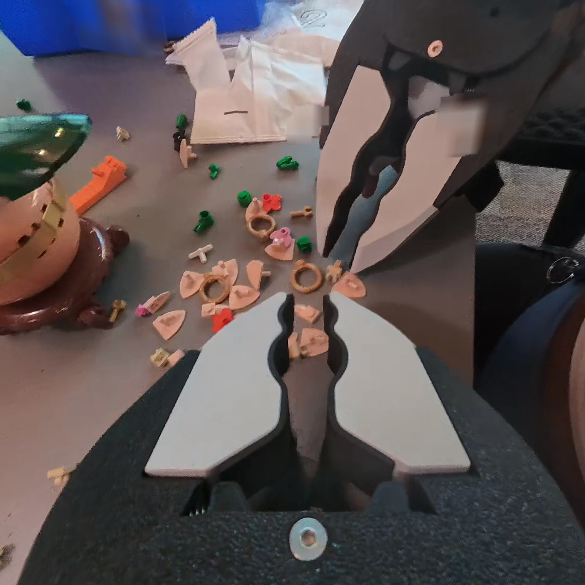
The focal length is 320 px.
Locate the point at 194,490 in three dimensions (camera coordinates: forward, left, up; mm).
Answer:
(59, 18, -38)

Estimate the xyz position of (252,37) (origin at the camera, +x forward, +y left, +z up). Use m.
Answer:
(0.330, 0.035, 0.240)

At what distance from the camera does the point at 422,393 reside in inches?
2.99

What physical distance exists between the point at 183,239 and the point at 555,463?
0.858 ft

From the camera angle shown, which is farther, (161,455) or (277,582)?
(161,455)

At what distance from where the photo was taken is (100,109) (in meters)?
0.32

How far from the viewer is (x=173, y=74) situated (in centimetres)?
33.0

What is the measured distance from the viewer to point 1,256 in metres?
0.15

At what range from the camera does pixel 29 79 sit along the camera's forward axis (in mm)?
365

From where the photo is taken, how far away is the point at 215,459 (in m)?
0.06

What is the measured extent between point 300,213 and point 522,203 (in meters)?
1.14

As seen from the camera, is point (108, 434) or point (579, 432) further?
point (579, 432)

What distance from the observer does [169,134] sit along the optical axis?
0.28 meters

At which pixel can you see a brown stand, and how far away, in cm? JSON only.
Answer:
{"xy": [63, 296], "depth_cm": 18.4}

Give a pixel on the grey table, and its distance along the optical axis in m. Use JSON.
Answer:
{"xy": [31, 390], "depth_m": 0.186}

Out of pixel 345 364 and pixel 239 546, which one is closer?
pixel 239 546

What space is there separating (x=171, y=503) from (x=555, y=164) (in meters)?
0.36

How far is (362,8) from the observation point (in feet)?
0.53

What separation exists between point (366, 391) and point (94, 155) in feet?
1.01
